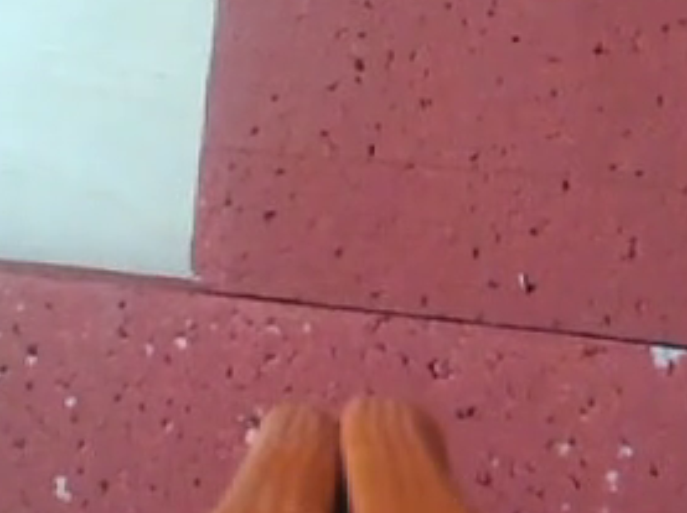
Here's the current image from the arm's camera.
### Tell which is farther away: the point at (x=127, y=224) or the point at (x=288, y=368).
The point at (x=127, y=224)

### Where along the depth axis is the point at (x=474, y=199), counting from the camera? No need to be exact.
22 cm

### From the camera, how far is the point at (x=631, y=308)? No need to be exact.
21 cm

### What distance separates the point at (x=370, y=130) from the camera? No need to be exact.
22 cm

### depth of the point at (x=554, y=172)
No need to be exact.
21 cm

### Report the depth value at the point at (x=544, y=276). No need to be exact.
22 cm

